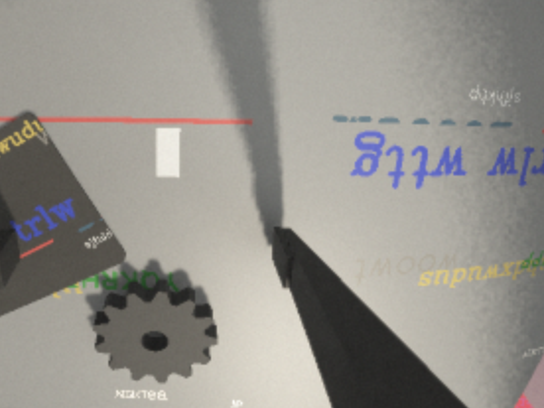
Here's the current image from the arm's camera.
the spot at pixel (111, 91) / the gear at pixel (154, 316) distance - 71 millimetres
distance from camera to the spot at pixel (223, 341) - 162 millimetres
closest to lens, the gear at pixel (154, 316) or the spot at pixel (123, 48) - the spot at pixel (123, 48)
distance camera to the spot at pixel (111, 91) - 119 millimetres
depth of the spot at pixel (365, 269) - 160 millimetres
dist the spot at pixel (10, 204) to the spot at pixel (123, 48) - 58 millimetres
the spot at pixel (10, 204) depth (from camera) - 126 millimetres
